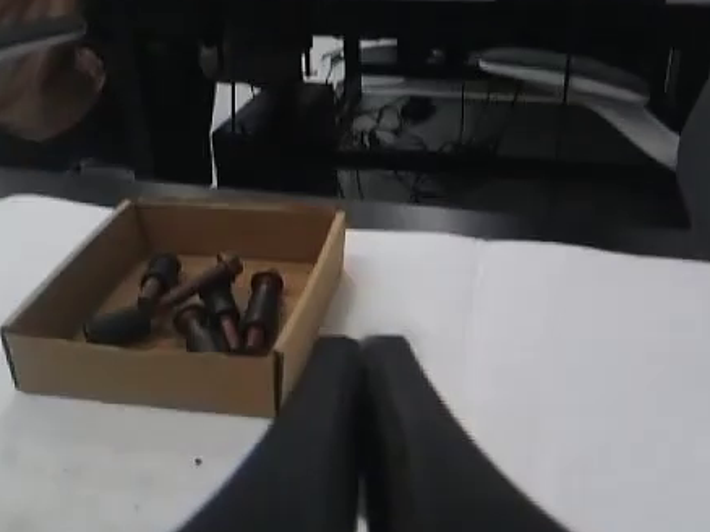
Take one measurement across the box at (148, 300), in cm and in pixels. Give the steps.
Actual size ≈ 16.1 cm
Edges: (34, 292), (323, 313)
Size in pixels = √((323 - 34)² + (313 - 292)²) = 290 px
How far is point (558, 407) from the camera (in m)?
0.410
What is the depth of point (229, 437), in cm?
39.7
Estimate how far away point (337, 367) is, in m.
0.104
